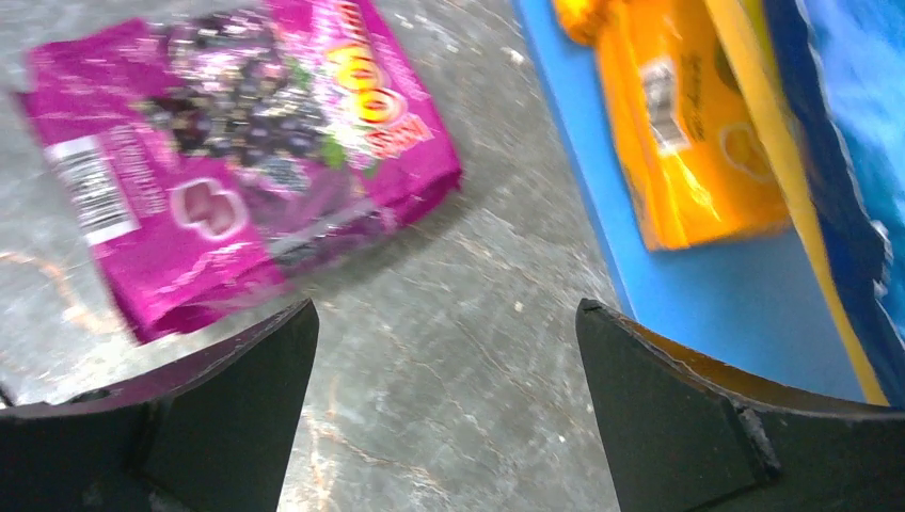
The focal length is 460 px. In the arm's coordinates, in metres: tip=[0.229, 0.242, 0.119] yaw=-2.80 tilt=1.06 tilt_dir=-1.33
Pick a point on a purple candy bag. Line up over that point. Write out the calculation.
Purple candy bag: pixel (250, 152)
Where the gripper would land: (413, 320)
Offset right in the picture ~ -0.080 m
Offset up in the picture ~ 0.073 m
Picture right, in the arm's axes = (cos(yaw), sin(yaw)) = (cos(-2.80), sin(-2.80)) = (-0.942, -0.335)
Picture up, in the arm's axes = (-sin(yaw), cos(yaw)) = (0.335, -0.942)
Move = offset right * picture right + offset up * picture up = -0.080 * (-0.942, -0.335) + 0.073 * (0.335, -0.942) = (0.100, -0.042) m
Goal = tip + move = (0.229, 0.242) + (0.100, -0.042) = (0.329, 0.200) m
Distance to move = sqrt(0.100**2 + (-0.042)**2) = 0.108 m
Lined up before the move (within 0.02 m)? 0.108 >= 0.02, so no
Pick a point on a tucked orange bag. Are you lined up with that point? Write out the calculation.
Tucked orange bag: pixel (693, 159)
Where the gripper would land: (413, 320)
Offset right in the picture ~ 0.128 m
Offset up in the picture ~ 0.076 m
Picture right, in the arm's axes = (cos(yaw), sin(yaw)) = (cos(-2.80), sin(-2.80)) = (-0.942, -0.335)
Picture up, in the arm's axes = (-sin(yaw), cos(yaw)) = (0.335, -0.942)
Move = offset right * picture right + offset up * picture up = 0.128 * (-0.942, -0.335) + 0.076 * (0.335, -0.942) = (-0.095, -0.114) m
Goal = tip + move = (0.229, 0.242) + (-0.095, -0.114) = (0.134, 0.128) m
Distance to move = sqrt((-0.095)**2 + (-0.114)**2) = 0.148 m
Lined up (within 0.02 m)? 0.148 >= 0.02, so no
